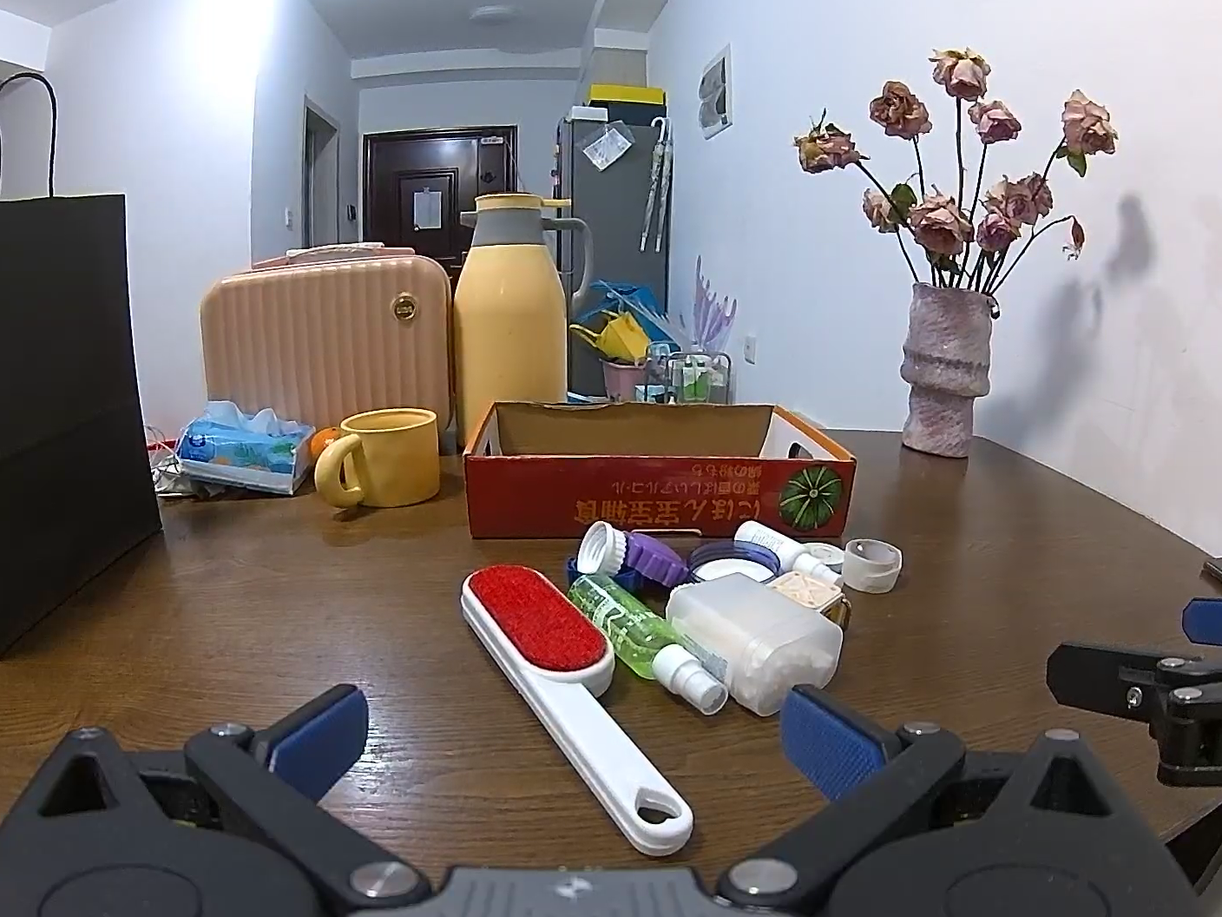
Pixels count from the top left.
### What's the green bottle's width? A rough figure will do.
31 mm

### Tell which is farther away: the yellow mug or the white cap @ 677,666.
The yellow mug

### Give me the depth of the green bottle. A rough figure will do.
345 mm

